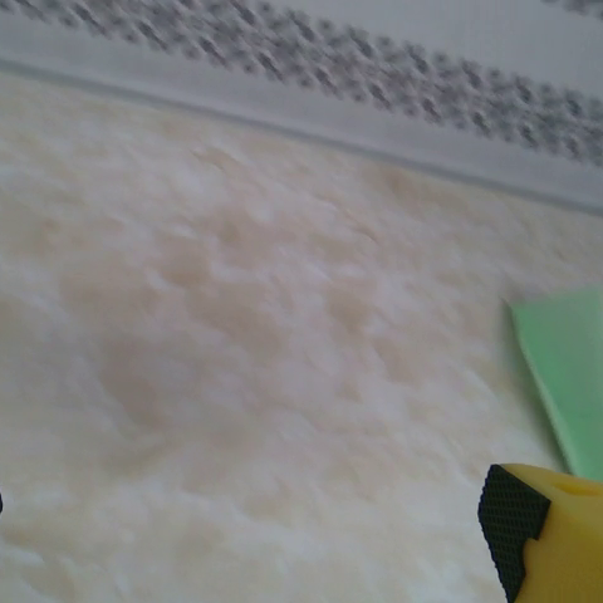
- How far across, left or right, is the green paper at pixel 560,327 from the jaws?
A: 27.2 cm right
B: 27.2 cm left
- A
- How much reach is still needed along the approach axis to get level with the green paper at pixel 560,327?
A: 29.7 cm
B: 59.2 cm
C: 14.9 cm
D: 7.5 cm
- A
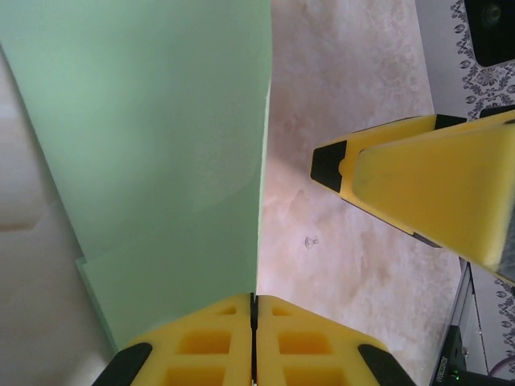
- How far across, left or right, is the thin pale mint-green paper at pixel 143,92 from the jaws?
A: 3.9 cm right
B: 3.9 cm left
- B
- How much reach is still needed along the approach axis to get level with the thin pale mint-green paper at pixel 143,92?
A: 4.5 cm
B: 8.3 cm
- A
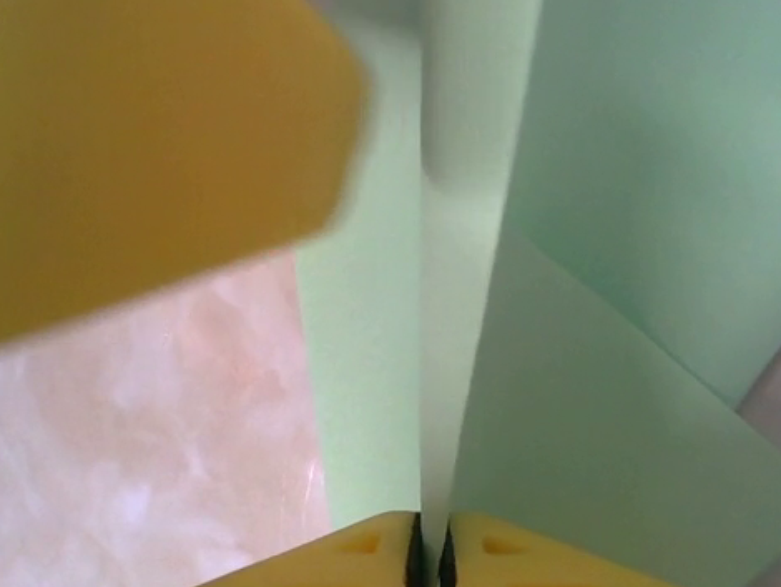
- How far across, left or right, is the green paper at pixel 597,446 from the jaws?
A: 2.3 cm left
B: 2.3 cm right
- B
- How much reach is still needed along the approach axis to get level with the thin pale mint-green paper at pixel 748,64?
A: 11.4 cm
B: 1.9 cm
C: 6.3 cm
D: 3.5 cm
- B
